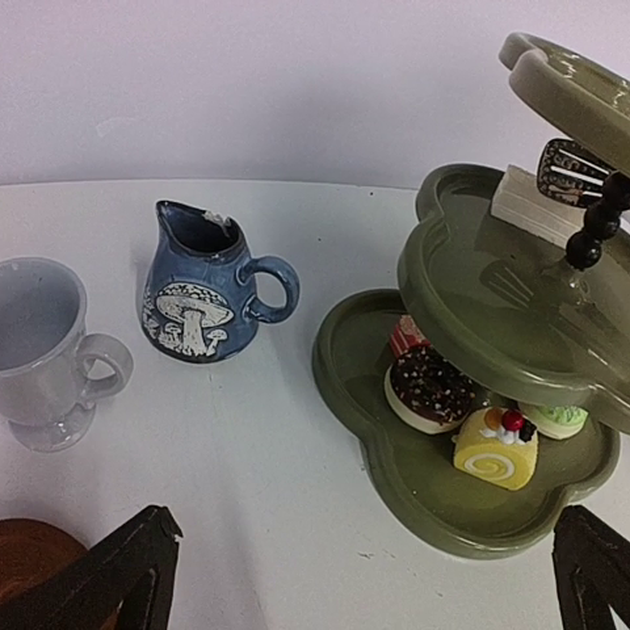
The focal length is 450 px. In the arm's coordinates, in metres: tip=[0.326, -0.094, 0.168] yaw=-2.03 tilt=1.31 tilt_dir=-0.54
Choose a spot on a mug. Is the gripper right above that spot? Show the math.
Mug: pixel (41, 399)
Spot straight below the gripper: (280, 626)
Gap right in the picture ≈ -0.145 m
Gap up in the picture ≈ 0.072 m
Picture right, in the arm's axes = (cos(yaw), sin(yaw)) = (cos(-2.03), sin(-2.03)) = (-0.443, -0.896)
Picture up, in the arm's axes = (-sin(yaw), cos(yaw)) = (0.896, -0.443)
Move = gap right · picture right + gap up · picture up = -0.145 · (-0.443, -0.896) + 0.072 · (0.896, -0.443) = (0.129, 0.098) m
Goal = tip + move = (0.326, -0.094) + (0.129, 0.098) = (0.455, 0.004) m
Distance to move = √(0.129² + 0.098²) = 0.162 m
Lined up (within 0.02 m)? 0.162 ≥ 0.02, so no
